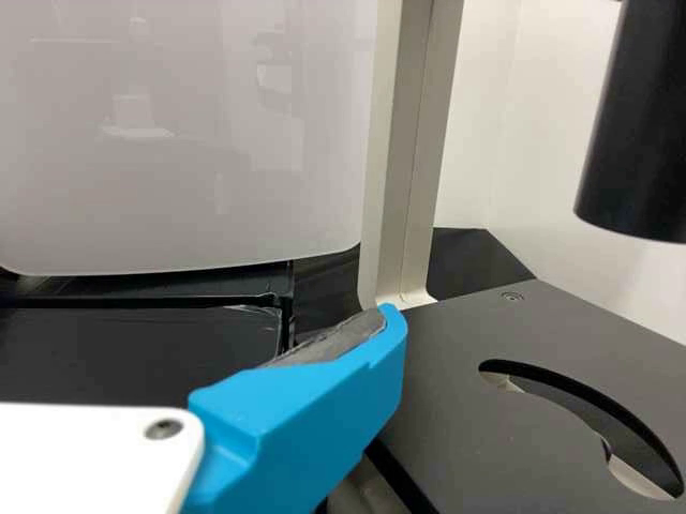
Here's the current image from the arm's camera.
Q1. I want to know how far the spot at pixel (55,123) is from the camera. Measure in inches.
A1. 12.4 in

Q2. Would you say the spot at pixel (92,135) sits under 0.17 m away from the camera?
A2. no

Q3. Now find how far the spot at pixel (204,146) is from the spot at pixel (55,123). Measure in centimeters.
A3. 9.3 cm

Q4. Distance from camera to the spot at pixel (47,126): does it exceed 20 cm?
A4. yes

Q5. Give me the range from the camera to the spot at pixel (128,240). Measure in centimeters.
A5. 36.5 cm

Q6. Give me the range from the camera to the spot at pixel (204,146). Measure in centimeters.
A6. 34.6 cm

